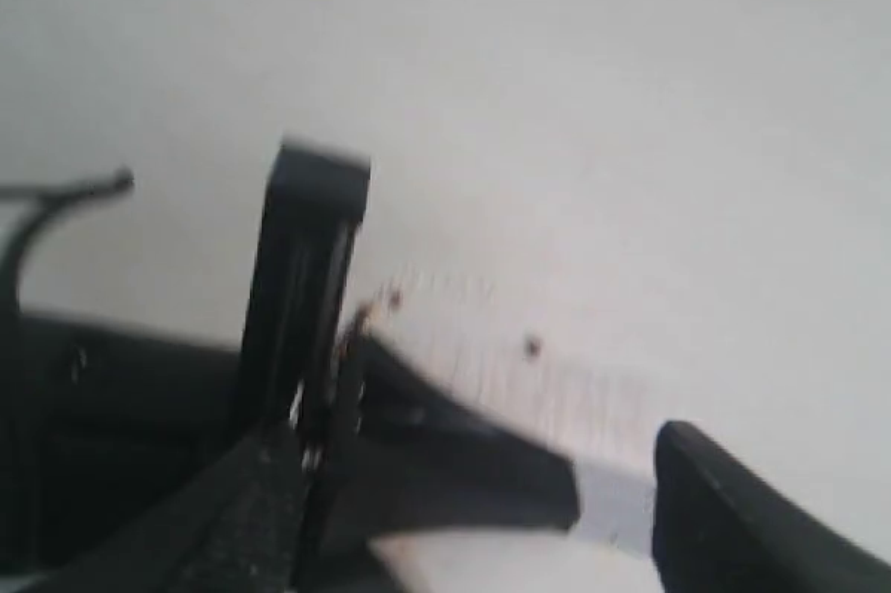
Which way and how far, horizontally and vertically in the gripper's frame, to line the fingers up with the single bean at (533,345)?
3.4 centimeters to the right, 10.5 centimeters down
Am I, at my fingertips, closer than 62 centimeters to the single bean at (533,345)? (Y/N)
Y
